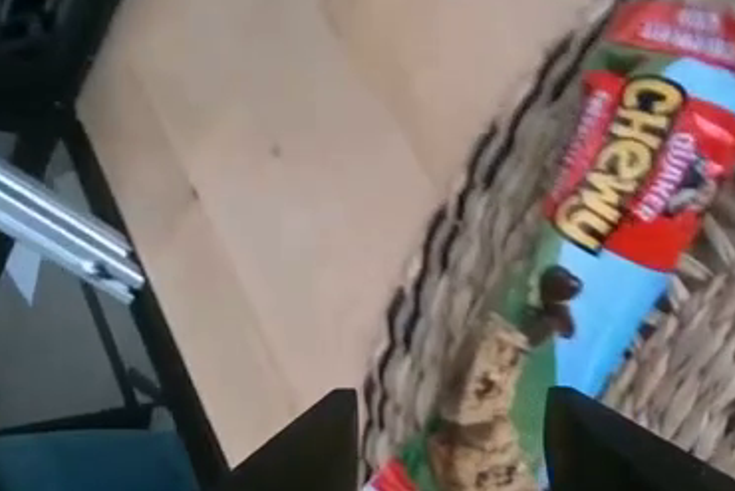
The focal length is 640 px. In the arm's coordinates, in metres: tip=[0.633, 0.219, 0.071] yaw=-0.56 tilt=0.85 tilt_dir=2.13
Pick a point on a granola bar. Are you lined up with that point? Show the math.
Granola bar: at (588, 283)
Going straight down, the gripper lands at: (613, 377)
Offset right in the picture ~ 0.004 m
Offset up in the picture ~ 0.022 m
Picture right, in the arm's axes = (cos(yaw), sin(yaw)) = (cos(-0.56), sin(-0.56)) = (0.847, -0.531)
Picture up, in the arm's axes = (-sin(yaw), cos(yaw)) = (0.531, 0.847)
Move = offset right * picture right + offset up * picture up = 0.004 * (0.847, -0.531) + 0.022 * (0.531, 0.847) = (0.015, 0.017) m
New position = tip + move = (0.633, 0.219) + (0.015, 0.017) = (0.648, 0.236) m
Distance to move = sqrt(0.015**2 + 0.017**2) = 0.023 m
Lined up (within 0.02 m)? 0.023 >= 0.02, so no
